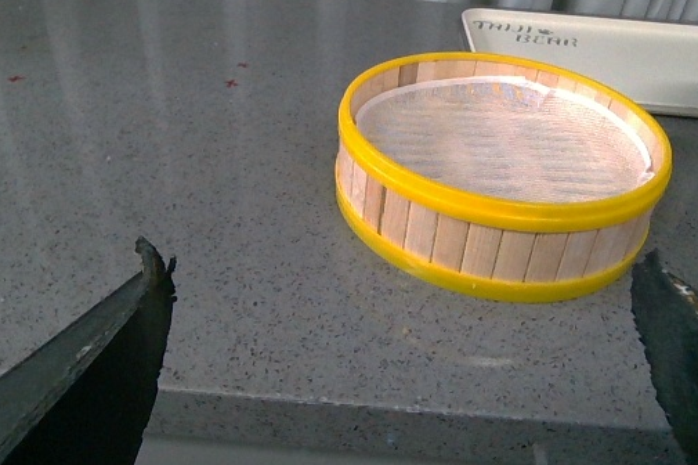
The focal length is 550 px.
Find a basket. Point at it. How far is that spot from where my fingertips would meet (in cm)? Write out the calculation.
Where the fingertips would meet: at (396, 283), depth ≈ 10.2 cm
Basket: at (552, 247), depth ≈ 29.5 cm
Forward = object depth − fingertip depth = 29.5 − 10.2 = 19.3 cm
Right of the fingertips ≈ 10.1 cm
Down from the fingertips ≈ 2.1 cm
Distance = √(forward² + right² + down²) = √(19.3² + 10.1² + 2.1²) = 21.9 cm
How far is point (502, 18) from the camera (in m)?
0.768
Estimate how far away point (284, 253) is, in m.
0.340
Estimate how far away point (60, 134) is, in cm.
44.8
